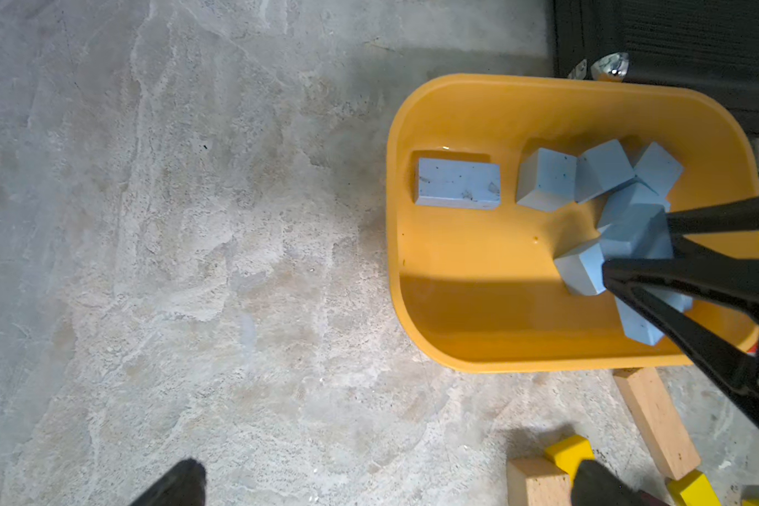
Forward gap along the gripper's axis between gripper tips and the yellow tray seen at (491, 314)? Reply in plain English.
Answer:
Estimated 16.3cm.
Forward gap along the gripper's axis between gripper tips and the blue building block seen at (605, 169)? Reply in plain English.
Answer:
Estimated 20.3cm.
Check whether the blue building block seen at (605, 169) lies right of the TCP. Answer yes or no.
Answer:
yes
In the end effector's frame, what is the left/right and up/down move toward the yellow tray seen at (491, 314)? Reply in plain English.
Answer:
It's 7.6cm right and 6.7cm down in the gripper's frame.
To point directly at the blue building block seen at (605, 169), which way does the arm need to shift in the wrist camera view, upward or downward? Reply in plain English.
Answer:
Up, in the image.
